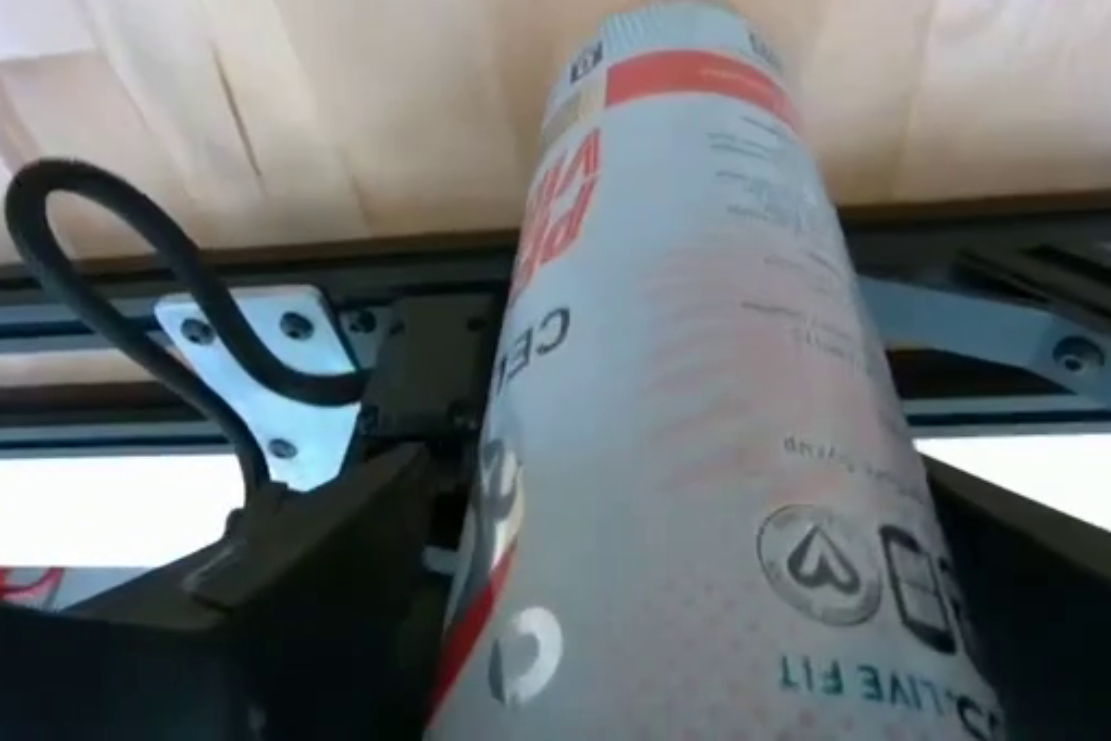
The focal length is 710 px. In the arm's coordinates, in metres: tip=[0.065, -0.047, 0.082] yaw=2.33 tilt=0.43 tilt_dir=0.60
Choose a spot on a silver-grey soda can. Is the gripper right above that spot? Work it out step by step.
Silver-grey soda can: at (692, 396)
Going straight down, the gripper lands at: (635, 173)
Offset right in the picture ≈ 0.005 m
Offset up in the picture ≈ 0.035 m (measured parallel to the ground, though from here the point appears below the landing spot)
Picture right, in the arm's axes = (cos(yaw), sin(yaw)) = (cos(2.33), sin(2.33)) = (-0.688, 0.725)
Picture up, in the arm's axes = (-sin(yaw), cos(yaw)) = (-0.725, -0.688)
Move = offset right * picture right + offset up * picture up = 0.005 * (-0.688, 0.725) + 0.035 * (-0.725, -0.688) = (-0.029, -0.020) m
Target = tip + move = (0.065, -0.047) + (-0.029, -0.020) = (0.036, -0.067) m
Distance to move = sqrt((-0.029)^2 + (-0.020)^2) = 0.035 m
Lined up (within 0.02 m)? 0.035 >= 0.02, so no
